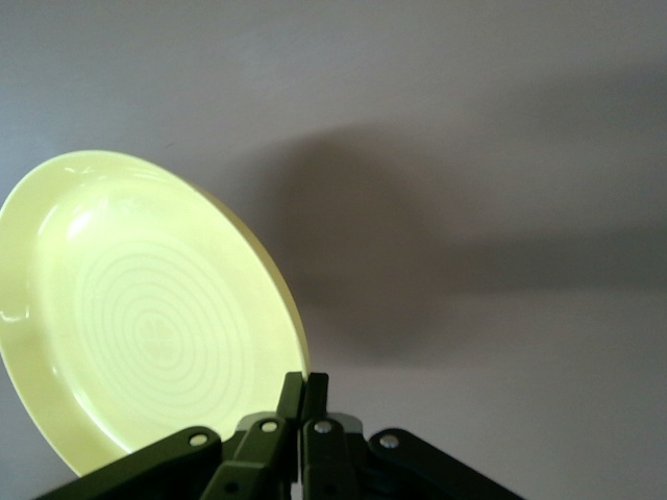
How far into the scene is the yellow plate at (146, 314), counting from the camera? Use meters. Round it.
Around 0.22 m.
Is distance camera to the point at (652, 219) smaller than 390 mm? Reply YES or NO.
YES.
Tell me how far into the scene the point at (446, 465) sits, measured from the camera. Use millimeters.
I'd say 100 mm.
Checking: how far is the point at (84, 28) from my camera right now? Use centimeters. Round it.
Depth: 29 cm.
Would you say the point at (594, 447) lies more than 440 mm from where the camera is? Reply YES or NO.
NO.
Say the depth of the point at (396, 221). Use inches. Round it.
11 in or so.
